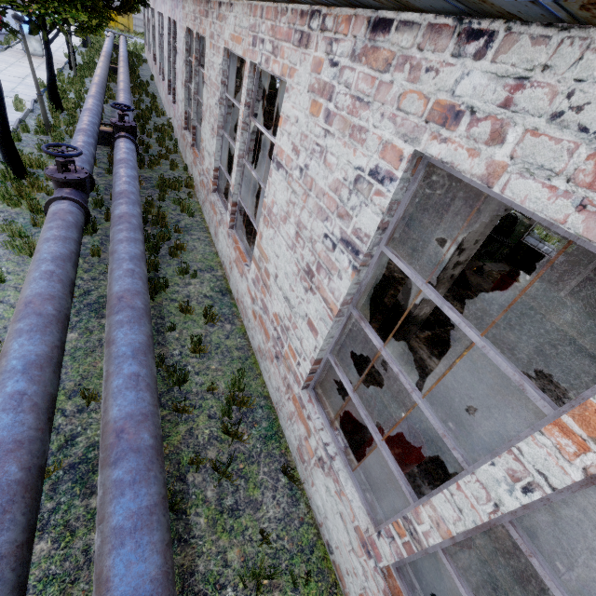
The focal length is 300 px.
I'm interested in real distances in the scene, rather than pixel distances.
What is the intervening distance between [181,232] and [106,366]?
541 centimetres

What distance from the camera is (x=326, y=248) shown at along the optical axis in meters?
3.29

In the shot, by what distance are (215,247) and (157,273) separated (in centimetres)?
188

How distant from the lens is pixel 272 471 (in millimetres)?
4281

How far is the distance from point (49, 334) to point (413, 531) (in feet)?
14.5

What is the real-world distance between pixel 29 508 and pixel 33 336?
73.4 inches

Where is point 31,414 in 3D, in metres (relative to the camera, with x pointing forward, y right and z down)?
(2.95, -2.64, 1.16)

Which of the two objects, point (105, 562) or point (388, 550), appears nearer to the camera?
point (105, 562)

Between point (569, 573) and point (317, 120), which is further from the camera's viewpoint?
point (569, 573)

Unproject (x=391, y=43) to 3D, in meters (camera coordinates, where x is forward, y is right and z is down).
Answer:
(2.29, 0.72, -1.96)

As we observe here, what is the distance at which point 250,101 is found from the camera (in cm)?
535

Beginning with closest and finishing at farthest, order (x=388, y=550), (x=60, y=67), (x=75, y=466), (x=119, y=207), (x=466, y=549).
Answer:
(x=388, y=550) < (x=75, y=466) < (x=466, y=549) < (x=119, y=207) < (x=60, y=67)

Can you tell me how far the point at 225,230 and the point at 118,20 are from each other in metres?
58.7

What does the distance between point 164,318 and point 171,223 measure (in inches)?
151

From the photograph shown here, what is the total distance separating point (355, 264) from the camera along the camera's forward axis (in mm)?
2865

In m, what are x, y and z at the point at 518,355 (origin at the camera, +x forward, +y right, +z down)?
(7.88, 5.83, 1.51)

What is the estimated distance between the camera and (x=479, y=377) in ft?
22.4

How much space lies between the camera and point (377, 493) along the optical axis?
4336mm

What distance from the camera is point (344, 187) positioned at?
2939 mm

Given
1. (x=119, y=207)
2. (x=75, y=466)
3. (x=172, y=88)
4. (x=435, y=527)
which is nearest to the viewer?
(x=435, y=527)

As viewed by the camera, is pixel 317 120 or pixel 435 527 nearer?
pixel 435 527

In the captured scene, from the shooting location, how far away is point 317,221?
3430 mm

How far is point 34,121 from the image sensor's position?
37.6 ft
